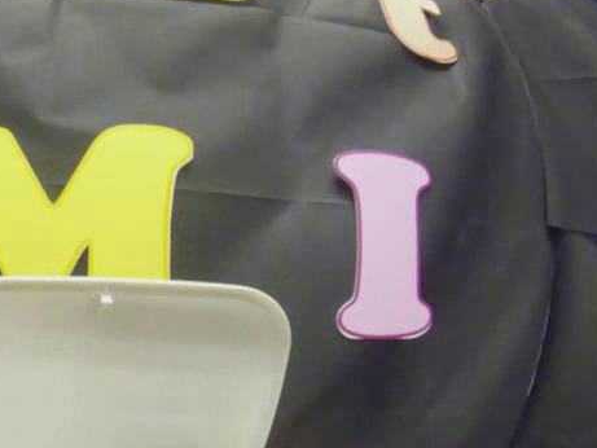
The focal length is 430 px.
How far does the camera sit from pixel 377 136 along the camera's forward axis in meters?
0.631

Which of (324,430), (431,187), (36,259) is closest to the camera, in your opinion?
(36,259)

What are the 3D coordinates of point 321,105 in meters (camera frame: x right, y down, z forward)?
(0.051, -0.204, 0.614)

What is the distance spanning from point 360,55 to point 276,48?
146mm

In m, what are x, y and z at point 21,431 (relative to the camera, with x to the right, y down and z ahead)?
(-0.120, 0.105, 0.131)

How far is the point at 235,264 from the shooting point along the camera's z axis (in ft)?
1.745

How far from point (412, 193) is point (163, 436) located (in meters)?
0.548

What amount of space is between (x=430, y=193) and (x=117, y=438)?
23.61 inches

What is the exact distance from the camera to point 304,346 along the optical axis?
0.553 metres

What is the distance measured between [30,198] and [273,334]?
0.395 m

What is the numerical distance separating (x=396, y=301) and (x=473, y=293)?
0.195 m

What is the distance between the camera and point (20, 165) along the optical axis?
0.424 m

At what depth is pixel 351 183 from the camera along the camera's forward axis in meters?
0.598

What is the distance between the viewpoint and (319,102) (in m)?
0.614

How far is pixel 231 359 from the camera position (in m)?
0.186

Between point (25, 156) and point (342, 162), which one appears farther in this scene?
point (342, 162)

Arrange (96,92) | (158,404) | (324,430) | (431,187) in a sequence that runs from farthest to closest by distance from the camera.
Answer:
(431,187) → (324,430) → (96,92) → (158,404)

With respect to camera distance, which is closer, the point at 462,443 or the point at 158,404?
the point at 158,404

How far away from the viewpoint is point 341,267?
1.897 feet

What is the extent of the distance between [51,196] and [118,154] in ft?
0.339

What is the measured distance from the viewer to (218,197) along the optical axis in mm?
531

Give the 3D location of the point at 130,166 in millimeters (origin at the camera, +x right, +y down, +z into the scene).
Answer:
(-201, -87, 483)

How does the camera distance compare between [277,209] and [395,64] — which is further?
[395,64]
